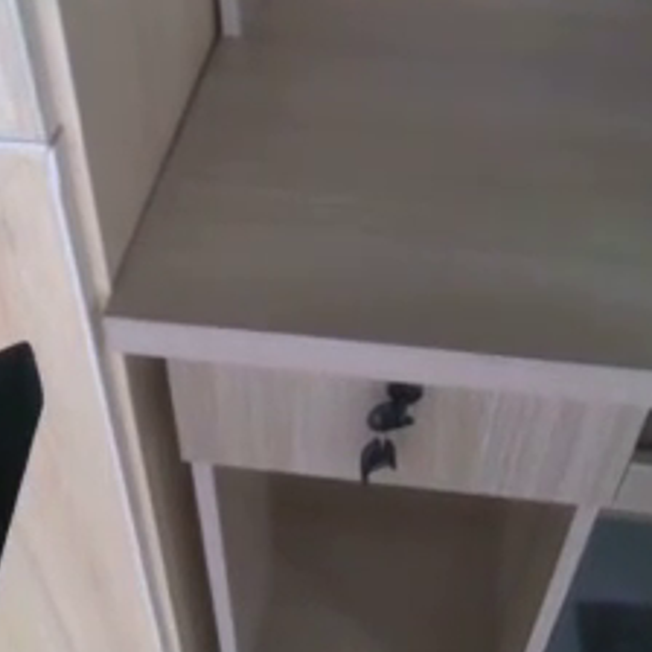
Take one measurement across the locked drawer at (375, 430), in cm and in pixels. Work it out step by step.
Actual size ≈ 27.3 cm
Opposite edges: (177, 411), (629, 456)
Size in the image = √((629 − 177)² + (456 − 411)²) = 454 px
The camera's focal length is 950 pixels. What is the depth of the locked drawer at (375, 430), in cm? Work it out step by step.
Distance from the camera = focal length × actual size ÷ size in the image = 950 × 27.3 ÷ 454 = 57.1 cm
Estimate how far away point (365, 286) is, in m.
0.530
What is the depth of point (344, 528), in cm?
104.7
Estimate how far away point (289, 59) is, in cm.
67.6
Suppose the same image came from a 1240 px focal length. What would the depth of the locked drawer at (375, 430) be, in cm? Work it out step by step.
Distance from the camera = focal length × actual size ÷ size in the image = 1240 × 27.3 ÷ 454 = 74.6 cm
